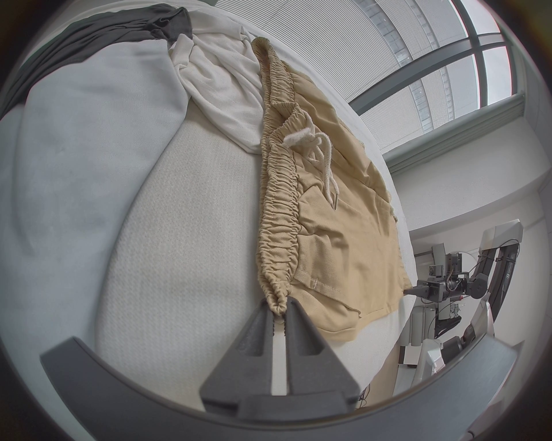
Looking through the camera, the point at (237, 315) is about 8 cm away.
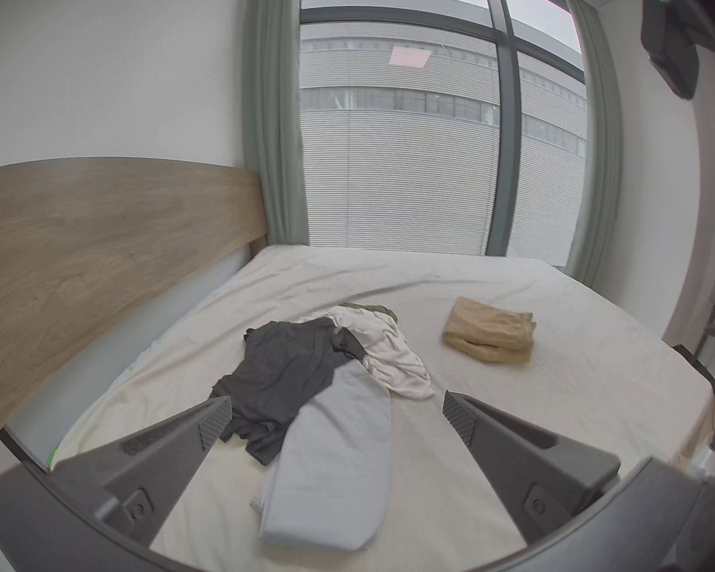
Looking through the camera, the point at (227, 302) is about 67 cm away.
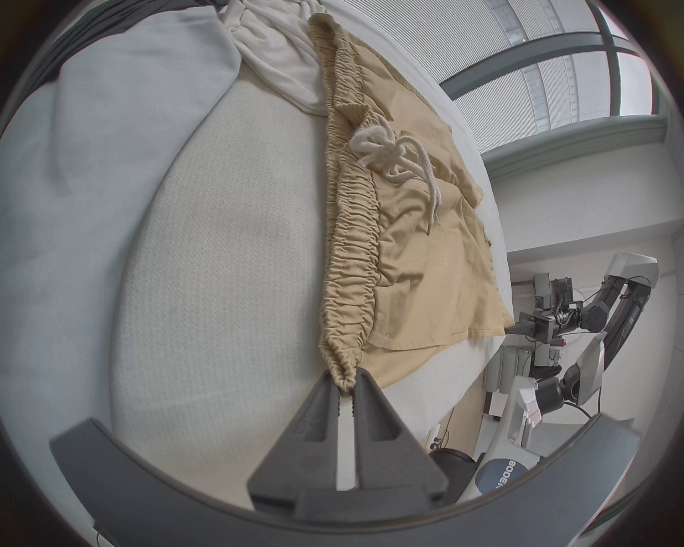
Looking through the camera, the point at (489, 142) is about 108 cm away.
